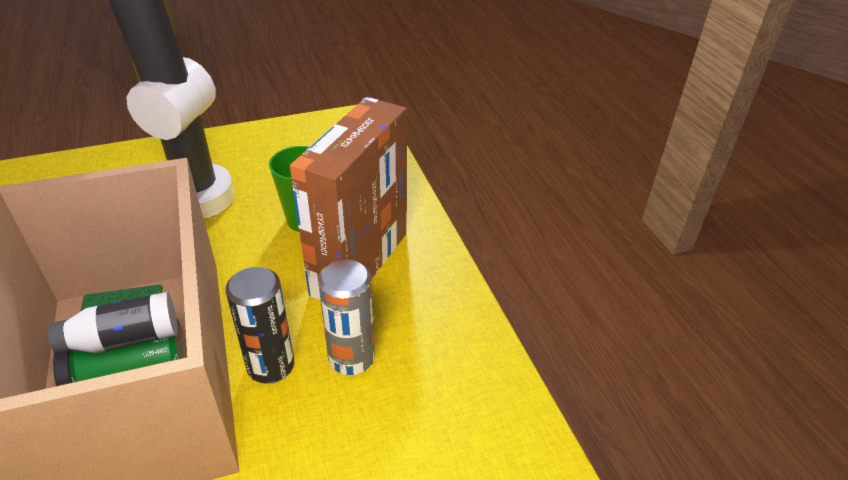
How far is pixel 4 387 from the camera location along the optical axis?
597 millimetres

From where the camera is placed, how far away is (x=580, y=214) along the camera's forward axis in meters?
2.162

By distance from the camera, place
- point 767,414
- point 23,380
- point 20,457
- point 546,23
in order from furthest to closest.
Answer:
point 546,23 → point 767,414 → point 23,380 → point 20,457

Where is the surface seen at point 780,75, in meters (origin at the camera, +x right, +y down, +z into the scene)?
(1.604, -0.740, 2.921)

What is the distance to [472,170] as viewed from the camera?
2.335 m

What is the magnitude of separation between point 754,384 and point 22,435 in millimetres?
1656

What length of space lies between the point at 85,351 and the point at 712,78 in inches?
63.89

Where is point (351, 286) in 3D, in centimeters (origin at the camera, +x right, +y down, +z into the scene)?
(-7.1, 4.6, 63.7)

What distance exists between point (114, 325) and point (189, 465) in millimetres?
148

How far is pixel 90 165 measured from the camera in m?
1.001

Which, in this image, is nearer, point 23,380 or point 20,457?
point 20,457

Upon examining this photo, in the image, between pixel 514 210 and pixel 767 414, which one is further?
pixel 514 210

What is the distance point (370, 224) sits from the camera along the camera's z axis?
773 mm

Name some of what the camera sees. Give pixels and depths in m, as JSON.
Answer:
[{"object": "box", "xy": [353, 190], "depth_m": 0.702}, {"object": "can", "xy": [261, 324], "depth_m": 0.641}]

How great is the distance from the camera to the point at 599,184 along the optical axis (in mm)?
2288

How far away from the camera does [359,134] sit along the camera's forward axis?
0.719 metres

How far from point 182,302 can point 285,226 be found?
0.588 ft

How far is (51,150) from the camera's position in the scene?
7.790ft
